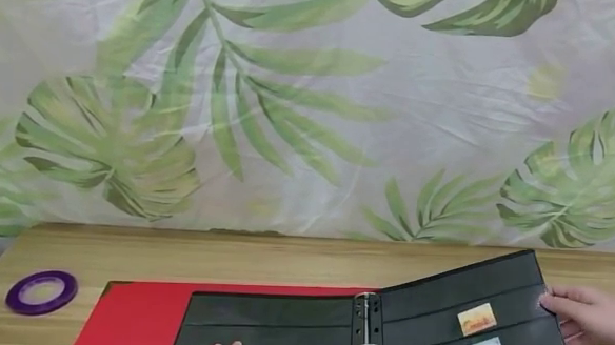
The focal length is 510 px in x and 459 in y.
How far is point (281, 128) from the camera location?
65.8 centimetres

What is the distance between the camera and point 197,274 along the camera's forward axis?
2.297ft

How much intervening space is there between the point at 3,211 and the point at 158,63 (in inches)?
14.32

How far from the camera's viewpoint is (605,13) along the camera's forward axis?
0.497 metres

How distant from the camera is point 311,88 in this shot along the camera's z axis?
2.036ft

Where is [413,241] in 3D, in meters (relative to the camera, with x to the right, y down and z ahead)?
(0.160, 0.117, 0.753)

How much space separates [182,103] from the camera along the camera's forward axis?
60.9 centimetres

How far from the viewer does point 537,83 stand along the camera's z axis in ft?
1.849

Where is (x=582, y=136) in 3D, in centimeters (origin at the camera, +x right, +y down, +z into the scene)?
(35.8, -5.4, 61.8)

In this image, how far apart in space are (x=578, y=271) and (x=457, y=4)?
47.0cm

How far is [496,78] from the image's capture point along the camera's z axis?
1.855 ft

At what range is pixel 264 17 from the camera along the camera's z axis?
55.2 centimetres

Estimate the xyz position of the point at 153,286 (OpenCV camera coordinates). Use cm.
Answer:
(-18.8, 16.0, 68.1)

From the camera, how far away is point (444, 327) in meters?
0.555
